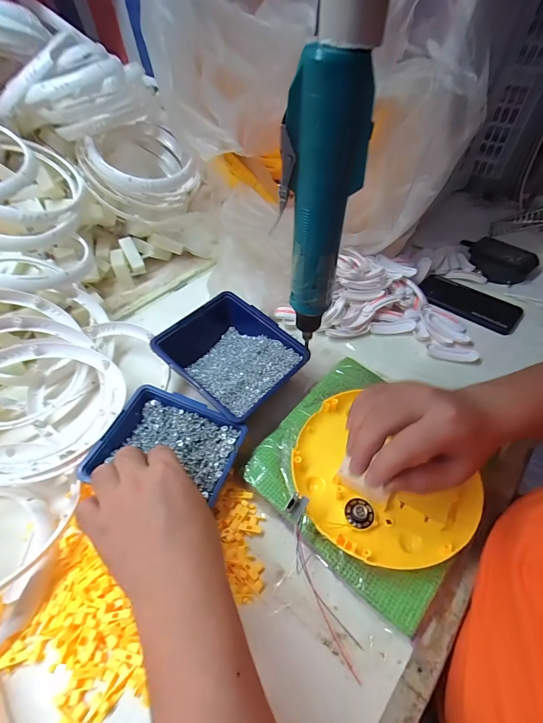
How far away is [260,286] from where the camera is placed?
0.536 m

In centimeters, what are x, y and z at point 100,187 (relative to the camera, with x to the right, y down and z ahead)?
(-28.7, -29.3, 55.3)

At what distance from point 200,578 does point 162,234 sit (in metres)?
0.571

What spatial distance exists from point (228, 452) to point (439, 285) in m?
0.473

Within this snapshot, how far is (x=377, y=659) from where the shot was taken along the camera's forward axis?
10.78 inches

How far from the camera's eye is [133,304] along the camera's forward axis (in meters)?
0.590

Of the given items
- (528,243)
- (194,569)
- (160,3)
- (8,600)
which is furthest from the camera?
(528,243)

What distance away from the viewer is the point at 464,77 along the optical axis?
39.3 cm

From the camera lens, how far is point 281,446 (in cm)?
39.0

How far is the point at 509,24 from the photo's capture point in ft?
1.714

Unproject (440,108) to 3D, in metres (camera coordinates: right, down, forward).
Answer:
(0.200, -0.299, 0.390)

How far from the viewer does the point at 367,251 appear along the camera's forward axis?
0.576m

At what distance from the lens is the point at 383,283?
20.74 inches

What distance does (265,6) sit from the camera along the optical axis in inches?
15.03

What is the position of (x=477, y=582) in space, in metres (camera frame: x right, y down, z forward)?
(0.191, 0.205, 0.303)

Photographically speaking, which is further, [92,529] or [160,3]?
[160,3]

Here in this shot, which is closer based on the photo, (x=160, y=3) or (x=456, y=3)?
(x=456, y=3)

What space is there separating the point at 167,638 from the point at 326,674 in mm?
163

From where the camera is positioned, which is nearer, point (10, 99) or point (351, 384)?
point (351, 384)

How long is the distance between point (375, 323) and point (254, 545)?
36.4 centimetres

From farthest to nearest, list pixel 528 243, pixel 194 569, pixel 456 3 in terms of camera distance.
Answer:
pixel 528 243
pixel 456 3
pixel 194 569

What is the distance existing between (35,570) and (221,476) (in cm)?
18.7

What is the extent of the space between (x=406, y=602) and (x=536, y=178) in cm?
93.0
